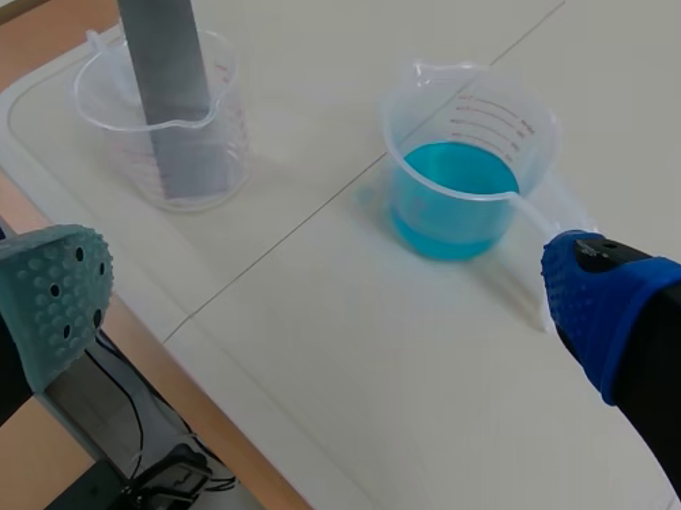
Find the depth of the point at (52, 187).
About 38.6 cm from the camera.
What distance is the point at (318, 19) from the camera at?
Roughly 45.5 cm.
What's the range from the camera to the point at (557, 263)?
Maybe 10.5 cm.
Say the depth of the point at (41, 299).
Estimated at 9.4 cm.
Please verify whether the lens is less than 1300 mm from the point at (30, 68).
yes
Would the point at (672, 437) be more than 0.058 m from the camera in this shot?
yes
